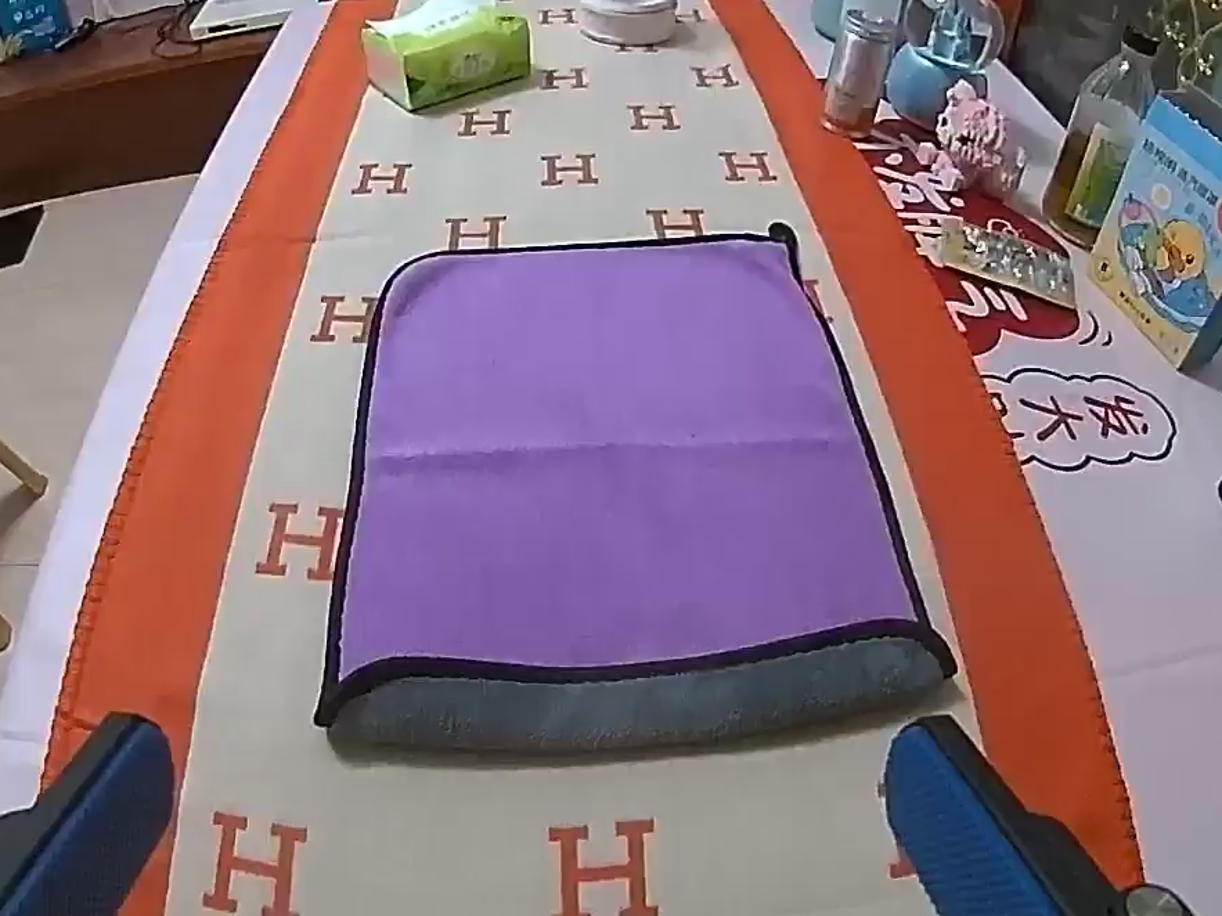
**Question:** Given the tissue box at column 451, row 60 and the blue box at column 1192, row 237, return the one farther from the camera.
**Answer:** the tissue box

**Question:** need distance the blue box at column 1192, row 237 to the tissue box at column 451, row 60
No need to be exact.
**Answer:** approximately 0.64 m

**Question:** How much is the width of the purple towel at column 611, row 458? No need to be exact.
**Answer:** approximately 0.30 m

